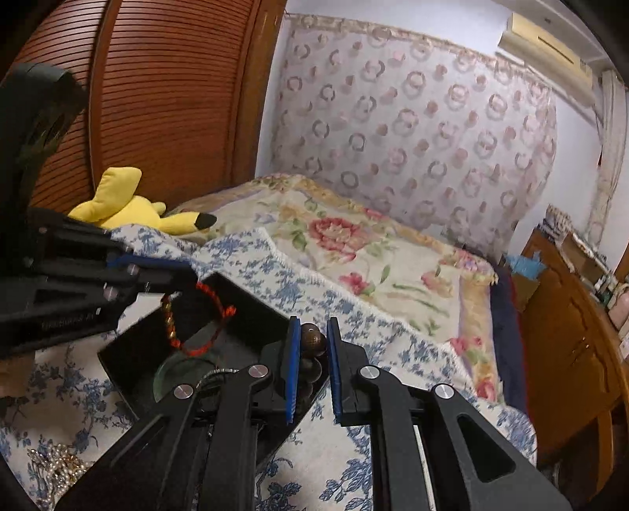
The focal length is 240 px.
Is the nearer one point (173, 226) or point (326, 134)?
point (173, 226)

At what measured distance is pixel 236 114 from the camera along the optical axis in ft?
3.220

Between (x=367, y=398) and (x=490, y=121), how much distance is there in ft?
6.455

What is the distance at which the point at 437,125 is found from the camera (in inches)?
53.94

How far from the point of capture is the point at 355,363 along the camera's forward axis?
0.085 metres

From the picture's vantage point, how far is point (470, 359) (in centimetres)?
54.9

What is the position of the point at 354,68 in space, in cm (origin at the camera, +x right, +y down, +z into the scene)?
(31.6, -150.7, 137.5)

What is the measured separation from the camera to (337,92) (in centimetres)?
153.9

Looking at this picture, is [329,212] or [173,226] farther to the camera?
[329,212]

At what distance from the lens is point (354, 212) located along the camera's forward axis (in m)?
1.178

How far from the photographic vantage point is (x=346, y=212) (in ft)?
3.830

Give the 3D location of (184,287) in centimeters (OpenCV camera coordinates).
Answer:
(-8.3, 1.4, 13.9)

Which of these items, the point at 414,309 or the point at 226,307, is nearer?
the point at 226,307

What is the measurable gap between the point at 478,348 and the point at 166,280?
0.794 metres

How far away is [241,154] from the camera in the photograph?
123.7cm

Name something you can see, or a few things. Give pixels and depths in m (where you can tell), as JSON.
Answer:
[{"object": "green bangle", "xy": [173, 372]}, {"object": "black open jewelry box", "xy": [130, 354], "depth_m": 0.136}, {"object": "dark wooden bead bracelet", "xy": [313, 340]}, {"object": "red cord bracelet", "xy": [197, 318]}, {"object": "yellow plush toy", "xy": [134, 204], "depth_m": 0.488}]

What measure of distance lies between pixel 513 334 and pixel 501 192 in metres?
1.236

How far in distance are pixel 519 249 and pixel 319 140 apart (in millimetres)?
1899
